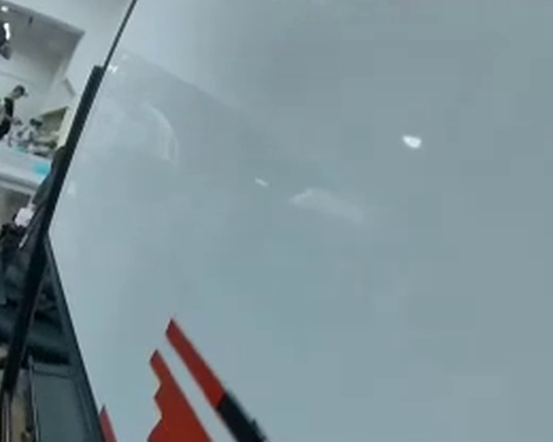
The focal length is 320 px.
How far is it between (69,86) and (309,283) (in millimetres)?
3770

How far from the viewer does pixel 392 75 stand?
0.128 m

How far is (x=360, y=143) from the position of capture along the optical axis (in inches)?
5.02

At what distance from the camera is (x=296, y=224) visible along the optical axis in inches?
5.23

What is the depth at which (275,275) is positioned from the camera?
0.424 feet

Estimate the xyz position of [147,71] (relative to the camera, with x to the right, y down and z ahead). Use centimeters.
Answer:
(-12.3, -16.7, 33.4)

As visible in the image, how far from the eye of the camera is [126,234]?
23.8 centimetres

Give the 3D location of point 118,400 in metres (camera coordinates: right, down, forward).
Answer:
(-0.095, 0.112, 0.165)

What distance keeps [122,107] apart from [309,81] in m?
0.287

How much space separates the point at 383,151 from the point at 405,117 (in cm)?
1.4

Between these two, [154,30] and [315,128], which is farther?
[154,30]

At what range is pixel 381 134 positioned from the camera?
0.123 m

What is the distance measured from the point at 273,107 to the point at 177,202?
0.260 feet

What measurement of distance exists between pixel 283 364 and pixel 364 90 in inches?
4.20

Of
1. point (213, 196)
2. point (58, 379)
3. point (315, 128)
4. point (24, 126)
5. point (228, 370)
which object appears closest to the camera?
point (228, 370)

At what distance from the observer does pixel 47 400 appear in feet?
0.565

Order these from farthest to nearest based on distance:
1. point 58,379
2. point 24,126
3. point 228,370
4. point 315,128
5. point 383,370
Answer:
point 24,126 → point 58,379 → point 315,128 → point 228,370 → point 383,370

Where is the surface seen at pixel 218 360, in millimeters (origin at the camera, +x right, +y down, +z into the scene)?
(-22, 59, 130)

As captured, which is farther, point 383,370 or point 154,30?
point 154,30

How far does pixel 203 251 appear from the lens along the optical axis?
16.4 centimetres

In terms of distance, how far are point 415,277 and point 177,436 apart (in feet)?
0.391

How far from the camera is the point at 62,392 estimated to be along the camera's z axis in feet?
0.625

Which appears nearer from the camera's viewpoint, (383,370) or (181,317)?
(383,370)
